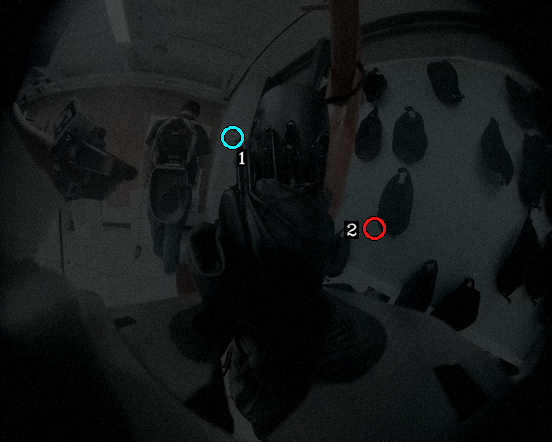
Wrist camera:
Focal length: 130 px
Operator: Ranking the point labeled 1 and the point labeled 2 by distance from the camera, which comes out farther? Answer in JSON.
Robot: {"answer": "point labeled 1"}
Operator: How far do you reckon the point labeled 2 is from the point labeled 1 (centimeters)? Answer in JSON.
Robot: {"answer_cm": 167.7}
